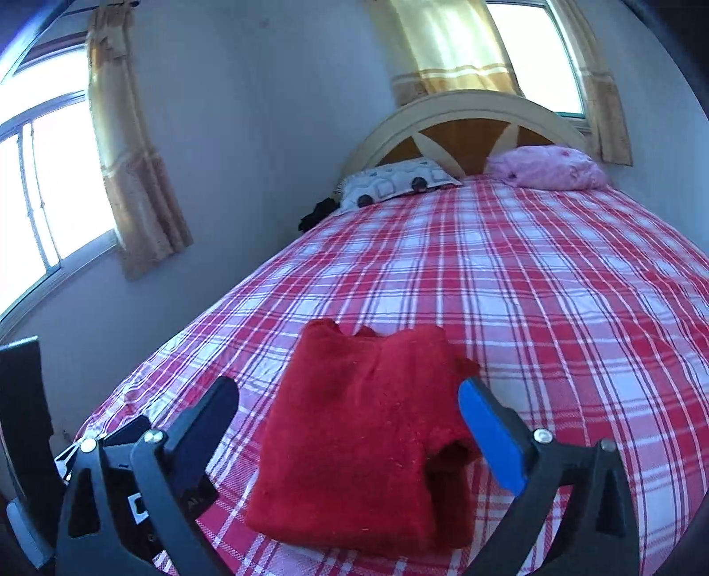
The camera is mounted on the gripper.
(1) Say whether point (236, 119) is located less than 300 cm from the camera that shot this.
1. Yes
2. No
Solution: 1
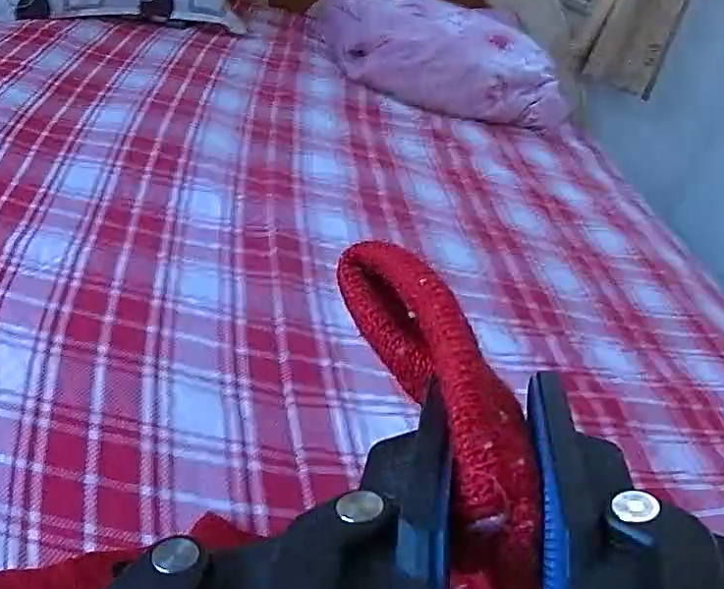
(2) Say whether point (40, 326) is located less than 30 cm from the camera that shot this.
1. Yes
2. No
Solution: 2
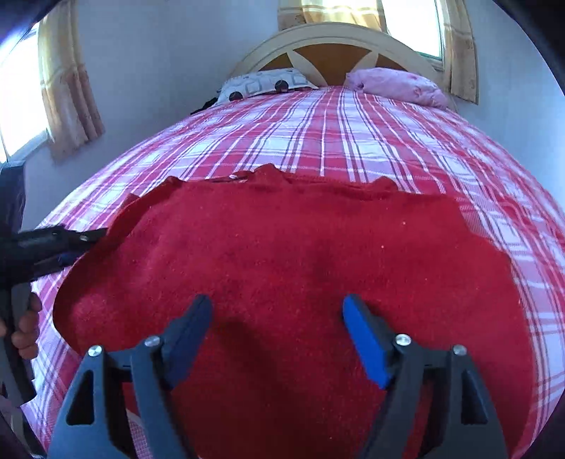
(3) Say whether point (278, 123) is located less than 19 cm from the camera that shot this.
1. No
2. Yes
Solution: 1
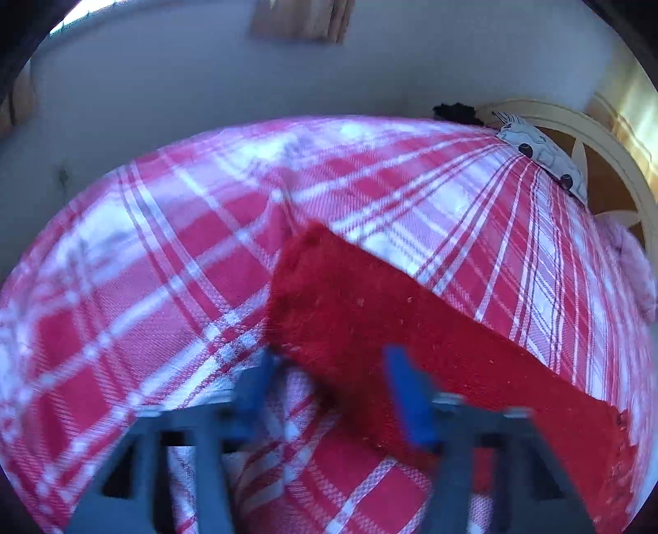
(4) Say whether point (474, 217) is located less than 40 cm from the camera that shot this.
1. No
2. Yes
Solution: 2
